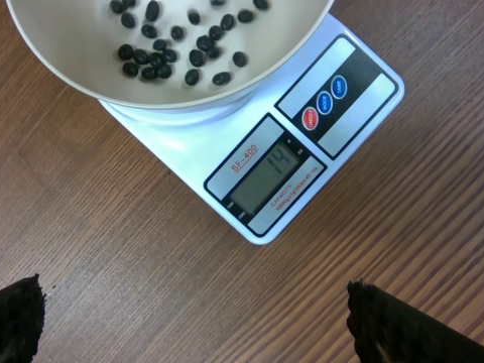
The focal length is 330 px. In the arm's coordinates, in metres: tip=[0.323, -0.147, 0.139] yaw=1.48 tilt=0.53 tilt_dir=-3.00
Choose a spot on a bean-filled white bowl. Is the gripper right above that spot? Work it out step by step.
Bean-filled white bowl: pixel (74, 31)
Spot straight below the gripper: (228, 239)
Offset right in the picture ~ -0.088 m
Offset up in the picture ~ 0.129 m
Picture right, in the arm's axes = (cos(yaw), sin(yaw)) = (cos(1.48), sin(1.48)) = (0.091, 0.996)
Picture up, in the arm's axes = (-sin(yaw), cos(yaw)) = (-0.996, 0.091)
Move = offset right * picture right + offset up * picture up = -0.088 * (0.091, 0.996) + 0.129 * (-0.996, 0.091) = (-0.136, -0.076) m
Goal = tip + move = (0.323, -0.147) + (-0.136, -0.076) = (0.187, -0.223) m
Length of the move = sqrt((-0.136)**2 + (-0.076)**2) = 0.156 m
Lined up (within 0.02 m)? 0.156 >= 0.02, so no
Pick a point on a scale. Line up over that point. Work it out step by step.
Scale: pixel (255, 151)
Spot straight below the gripper: (228, 239)
Offset right in the picture ~ 0.019 m
Offset up in the picture ~ 0.063 m
Picture right, in the arm's axes = (cos(yaw), sin(yaw)) = (cos(1.48), sin(1.48)) = (0.091, 0.996)
Picture up, in the arm's axes = (-sin(yaw), cos(yaw)) = (-0.996, 0.091)
Move = offset right * picture right + offset up * picture up = 0.019 * (0.091, 0.996) + 0.063 * (-0.996, 0.091) = (-0.061, 0.025) m
Goal = tip + move = (0.323, -0.147) + (-0.061, 0.025) = (0.262, -0.122) m
Length of the move = sqrt((-0.061)**2 + 0.025**2) = 0.066 m
Already lined up (within 0.02 m)? 0.066 >= 0.02, so no
